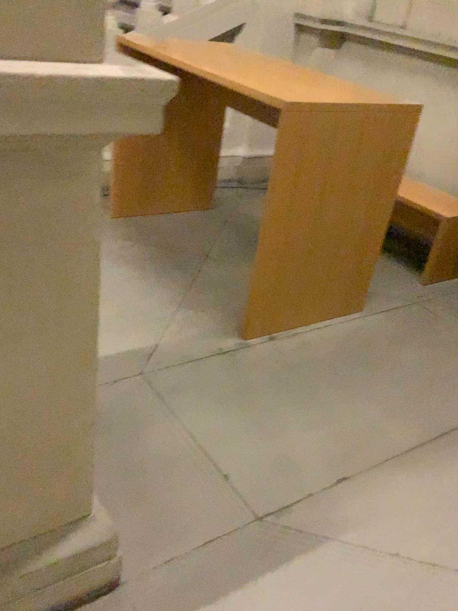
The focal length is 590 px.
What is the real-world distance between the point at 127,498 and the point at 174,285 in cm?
149

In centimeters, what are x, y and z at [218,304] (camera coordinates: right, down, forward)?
(-5, 0, 307)

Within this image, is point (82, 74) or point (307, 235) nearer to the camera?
point (82, 74)

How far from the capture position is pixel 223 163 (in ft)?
15.8

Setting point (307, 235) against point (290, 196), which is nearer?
point (290, 196)

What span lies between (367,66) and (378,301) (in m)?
2.05

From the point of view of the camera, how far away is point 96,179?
3.56 ft

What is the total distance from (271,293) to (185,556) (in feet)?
4.43

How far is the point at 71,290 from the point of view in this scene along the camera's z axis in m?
1.17

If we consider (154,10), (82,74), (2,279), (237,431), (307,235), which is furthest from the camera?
(154,10)

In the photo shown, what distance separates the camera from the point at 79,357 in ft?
4.12

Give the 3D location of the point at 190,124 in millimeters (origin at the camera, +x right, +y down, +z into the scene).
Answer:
(-247, -1167, 3825)

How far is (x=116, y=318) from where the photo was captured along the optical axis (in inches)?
110

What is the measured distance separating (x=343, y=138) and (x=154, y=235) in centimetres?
157

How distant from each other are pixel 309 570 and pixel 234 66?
98.3 inches

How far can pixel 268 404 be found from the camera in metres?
2.40

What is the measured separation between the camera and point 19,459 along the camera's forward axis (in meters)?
1.29

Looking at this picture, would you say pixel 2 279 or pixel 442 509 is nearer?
pixel 2 279

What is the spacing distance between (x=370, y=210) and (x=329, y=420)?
1.10m

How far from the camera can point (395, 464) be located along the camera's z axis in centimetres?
220

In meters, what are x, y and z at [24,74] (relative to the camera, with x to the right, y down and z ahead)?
(-0.30, -0.34, 0.88)

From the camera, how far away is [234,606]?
160cm

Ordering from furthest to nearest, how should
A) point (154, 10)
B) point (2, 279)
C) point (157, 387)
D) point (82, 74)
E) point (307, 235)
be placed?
point (154, 10) > point (307, 235) > point (157, 387) > point (2, 279) > point (82, 74)
